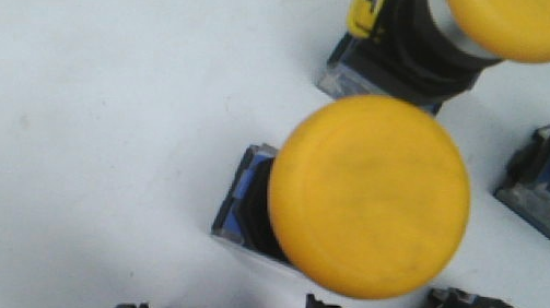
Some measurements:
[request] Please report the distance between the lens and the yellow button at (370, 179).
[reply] The yellow button at (370, 179) sits about 9.7 centimetres away.
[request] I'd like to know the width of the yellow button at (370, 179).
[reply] Around 3.7 centimetres across.
